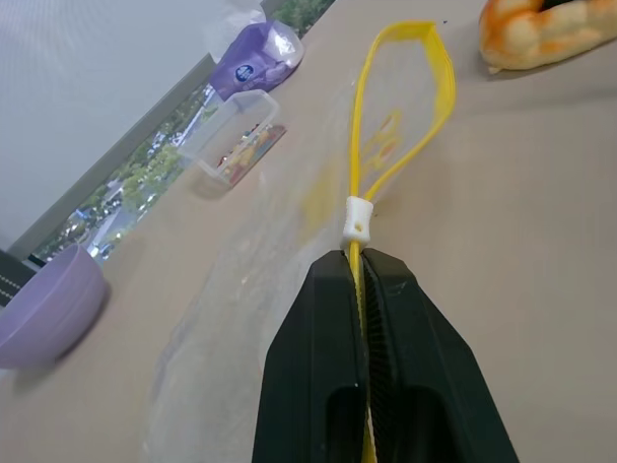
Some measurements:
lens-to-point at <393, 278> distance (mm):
78
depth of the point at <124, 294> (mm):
350
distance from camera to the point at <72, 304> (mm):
333
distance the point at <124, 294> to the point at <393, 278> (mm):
328
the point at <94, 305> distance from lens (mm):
351
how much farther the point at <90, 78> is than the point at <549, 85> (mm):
385
